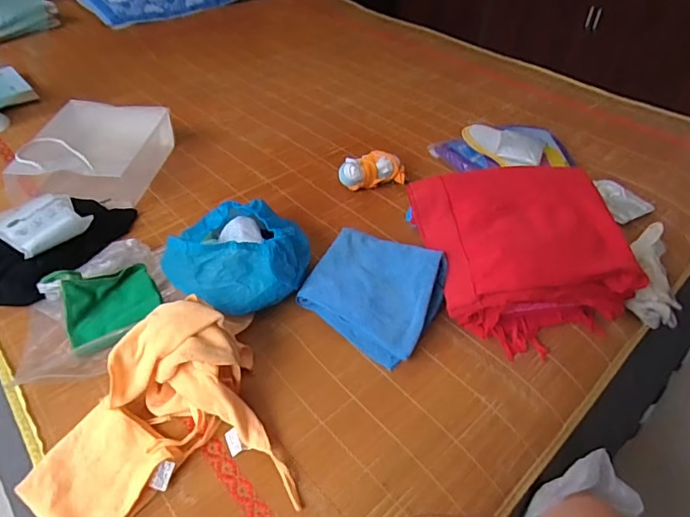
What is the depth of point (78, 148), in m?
0.85
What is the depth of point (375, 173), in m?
0.87
